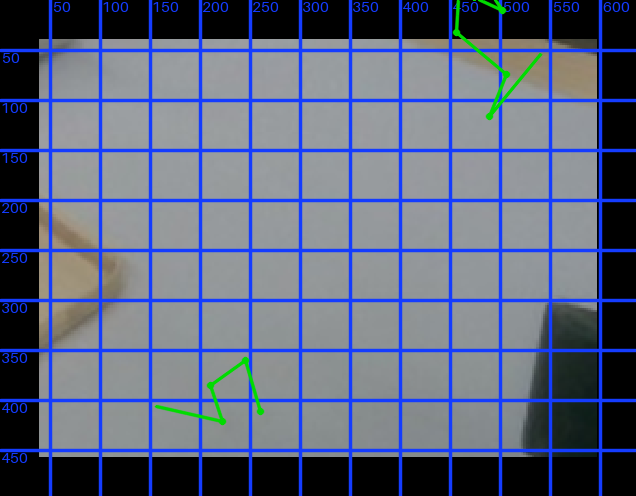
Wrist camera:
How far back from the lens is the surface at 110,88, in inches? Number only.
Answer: 14.9
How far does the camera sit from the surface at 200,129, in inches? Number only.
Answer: 14.0
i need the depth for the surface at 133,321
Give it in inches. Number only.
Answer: 10.2
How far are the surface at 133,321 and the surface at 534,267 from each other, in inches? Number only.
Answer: 6.4
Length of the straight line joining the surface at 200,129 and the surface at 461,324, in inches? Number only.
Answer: 6.6
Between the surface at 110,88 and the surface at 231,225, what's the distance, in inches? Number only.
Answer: 5.3
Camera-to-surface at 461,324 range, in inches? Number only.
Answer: 10.6
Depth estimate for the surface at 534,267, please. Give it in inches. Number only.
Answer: 11.7
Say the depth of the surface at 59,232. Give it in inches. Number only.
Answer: 11.3
